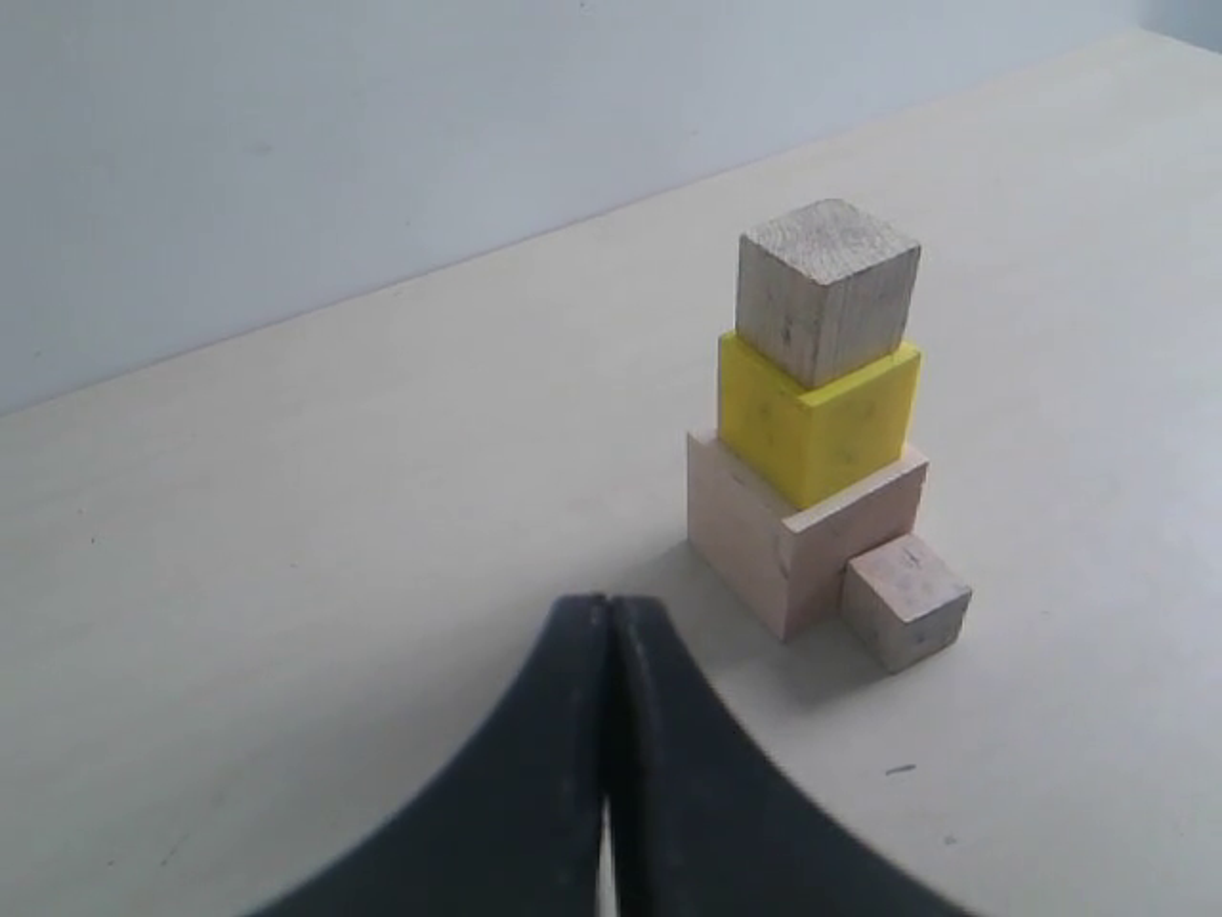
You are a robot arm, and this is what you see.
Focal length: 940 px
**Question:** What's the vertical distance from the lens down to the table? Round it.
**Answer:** Around 36 cm.

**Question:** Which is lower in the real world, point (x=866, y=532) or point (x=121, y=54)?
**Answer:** Point (x=866, y=532).

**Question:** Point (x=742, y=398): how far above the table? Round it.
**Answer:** Around 11 cm.

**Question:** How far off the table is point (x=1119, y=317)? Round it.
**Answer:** Around 0 cm.

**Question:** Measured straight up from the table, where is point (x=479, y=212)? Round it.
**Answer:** Around 4 cm.

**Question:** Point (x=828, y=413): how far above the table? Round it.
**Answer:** Around 12 cm.

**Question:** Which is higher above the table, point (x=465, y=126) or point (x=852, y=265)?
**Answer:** Point (x=852, y=265).

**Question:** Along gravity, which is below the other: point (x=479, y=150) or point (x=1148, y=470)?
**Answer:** Point (x=1148, y=470).

